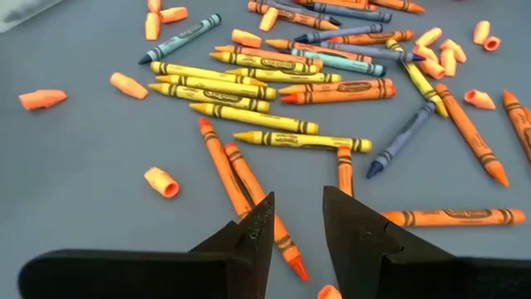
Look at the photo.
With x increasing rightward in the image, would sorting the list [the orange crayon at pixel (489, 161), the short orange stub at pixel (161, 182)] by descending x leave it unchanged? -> yes
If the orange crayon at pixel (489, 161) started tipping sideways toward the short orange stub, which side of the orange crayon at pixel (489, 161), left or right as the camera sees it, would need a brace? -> left
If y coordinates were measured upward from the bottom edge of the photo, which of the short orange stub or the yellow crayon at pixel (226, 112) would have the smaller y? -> the short orange stub
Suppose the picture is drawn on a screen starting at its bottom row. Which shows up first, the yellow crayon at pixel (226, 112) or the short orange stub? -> the short orange stub
